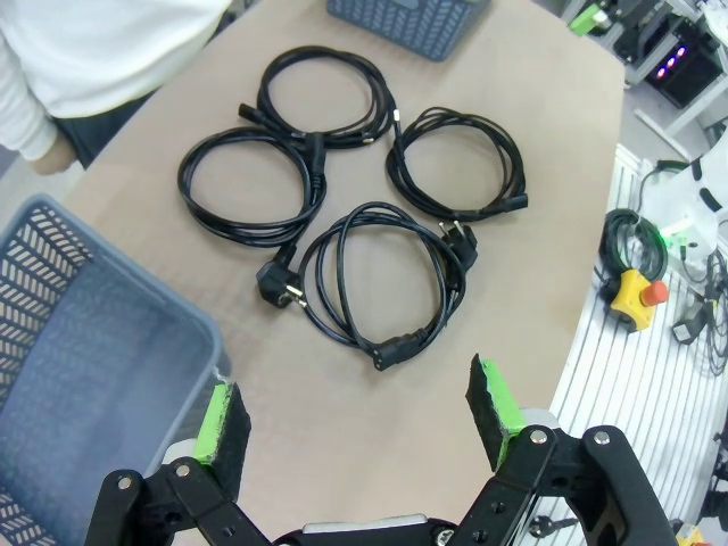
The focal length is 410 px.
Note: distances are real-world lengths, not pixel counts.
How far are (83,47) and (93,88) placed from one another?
60 mm

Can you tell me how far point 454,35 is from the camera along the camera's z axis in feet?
1.577

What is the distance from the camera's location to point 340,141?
0.451 metres

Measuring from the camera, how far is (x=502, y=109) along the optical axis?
0.529 meters

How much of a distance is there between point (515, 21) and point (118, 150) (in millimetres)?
676

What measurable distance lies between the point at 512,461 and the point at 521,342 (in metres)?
0.368

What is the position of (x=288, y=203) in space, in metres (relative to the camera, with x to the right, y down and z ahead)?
(-0.083, -0.081, 0.431)

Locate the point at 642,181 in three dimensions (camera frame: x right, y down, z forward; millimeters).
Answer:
(589, -208, 728)

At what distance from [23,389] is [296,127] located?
43.2cm

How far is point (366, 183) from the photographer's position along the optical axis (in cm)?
45.4

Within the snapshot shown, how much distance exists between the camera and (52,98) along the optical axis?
0.380m

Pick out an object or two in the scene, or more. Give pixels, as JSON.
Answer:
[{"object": "cables", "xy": [380, 284]}]

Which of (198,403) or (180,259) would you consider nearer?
(198,403)

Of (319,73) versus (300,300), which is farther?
(319,73)

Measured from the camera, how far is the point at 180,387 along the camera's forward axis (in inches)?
14.02

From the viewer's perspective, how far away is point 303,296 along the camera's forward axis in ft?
1.247

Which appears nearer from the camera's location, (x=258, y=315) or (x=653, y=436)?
(x=258, y=315)

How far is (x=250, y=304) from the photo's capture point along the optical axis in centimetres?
39.3
